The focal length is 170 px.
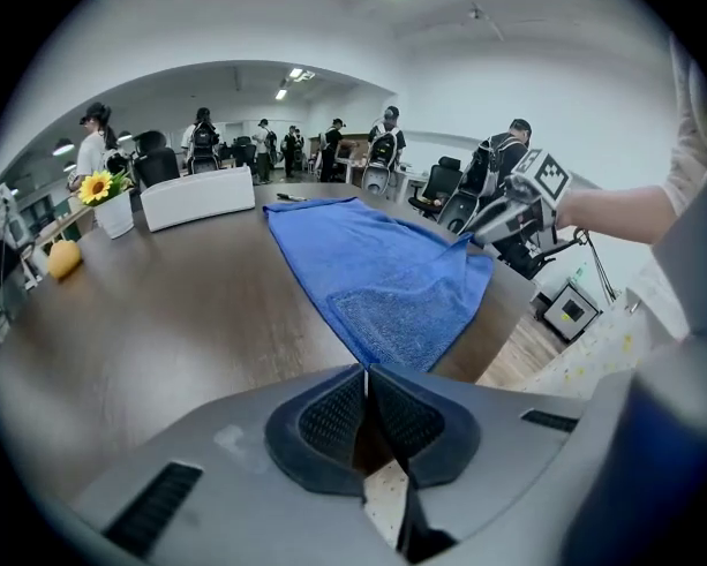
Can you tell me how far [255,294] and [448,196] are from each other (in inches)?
106.56

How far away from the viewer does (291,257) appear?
0.740ft

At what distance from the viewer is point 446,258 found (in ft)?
0.866

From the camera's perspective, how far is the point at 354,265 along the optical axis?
0.224 m

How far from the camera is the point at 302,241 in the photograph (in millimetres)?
261

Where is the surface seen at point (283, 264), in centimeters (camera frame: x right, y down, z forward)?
(-9.0, -2.3, 21.4)

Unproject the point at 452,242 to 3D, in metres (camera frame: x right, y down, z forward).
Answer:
(0.214, -0.087, 0.339)

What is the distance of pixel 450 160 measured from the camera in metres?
1.944

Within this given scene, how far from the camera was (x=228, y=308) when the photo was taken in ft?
0.495

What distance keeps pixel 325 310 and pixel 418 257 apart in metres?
0.174

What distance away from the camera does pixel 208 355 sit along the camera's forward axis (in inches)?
4.42

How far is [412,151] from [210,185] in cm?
324.6

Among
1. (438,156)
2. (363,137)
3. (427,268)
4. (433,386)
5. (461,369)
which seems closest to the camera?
(433,386)

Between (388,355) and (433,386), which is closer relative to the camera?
(433,386)

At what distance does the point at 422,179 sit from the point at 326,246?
9.150 feet

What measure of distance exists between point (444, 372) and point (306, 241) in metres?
0.245

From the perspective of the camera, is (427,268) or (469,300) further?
(427,268)

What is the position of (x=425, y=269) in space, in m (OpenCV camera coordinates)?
(0.102, -0.020, 0.236)

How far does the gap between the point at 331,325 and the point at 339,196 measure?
1.573 ft

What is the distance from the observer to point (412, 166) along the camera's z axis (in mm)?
2549

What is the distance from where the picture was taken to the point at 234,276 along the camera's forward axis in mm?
186

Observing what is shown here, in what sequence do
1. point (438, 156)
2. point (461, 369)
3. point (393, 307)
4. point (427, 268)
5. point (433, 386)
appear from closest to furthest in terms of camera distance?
point (433, 386), point (461, 369), point (393, 307), point (427, 268), point (438, 156)

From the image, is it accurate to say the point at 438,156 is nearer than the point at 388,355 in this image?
No
